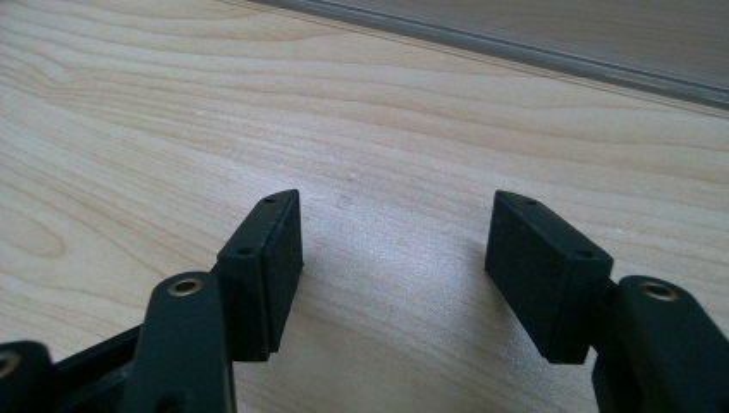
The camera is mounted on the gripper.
Checking: how far is the spot at pixel [45, 88] from my camera right now (cm)? Reply in plain English.
The spot at pixel [45, 88] appears at a camera distance of 15.1 centimeters.
Could you check if the spot at pixel [392, 186] is closer to the camera than 9 centimeters?
No.
Please report the distance between the lens and the spot at pixel [140, 222]. Give it in cm. Reply in plain English.
Along the camera's viewing axis, the spot at pixel [140, 222] is 12.2 centimeters out.
Measure how much further back the spot at pixel [353, 102] is relative to the spot at pixel [317, 262]. Give it in cm. Reply in plain English.
The spot at pixel [353, 102] is farther from the camera than the spot at pixel [317, 262] by 3.0 centimeters.
Which is nearer to us in this shot, the spot at pixel [511, 129] or the spot at pixel [401, 327]? Reply in plain English.
Depth-wise, of the spot at pixel [511, 129] and the spot at pixel [401, 327], the nearer is the spot at pixel [401, 327].
